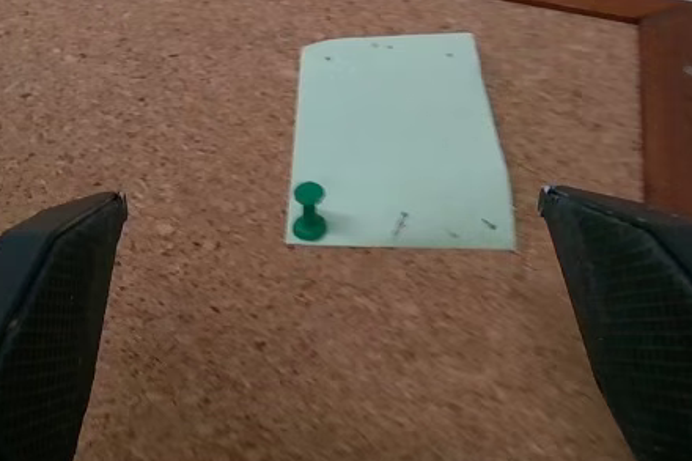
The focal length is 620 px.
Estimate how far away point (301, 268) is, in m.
0.135
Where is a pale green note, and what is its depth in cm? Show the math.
Location: (393, 131)
Edge pixels: (295, 137), (498, 141)
Size in pixels = √((498 − 295)² + (141 − 137)²) = 203 px
Real size ≈ 5.4 cm
Depth = focal length × real size / size in pixels = 620 × 5.4 / 203 = 16.5 cm
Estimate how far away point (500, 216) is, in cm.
14.5
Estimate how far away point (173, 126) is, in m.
0.169
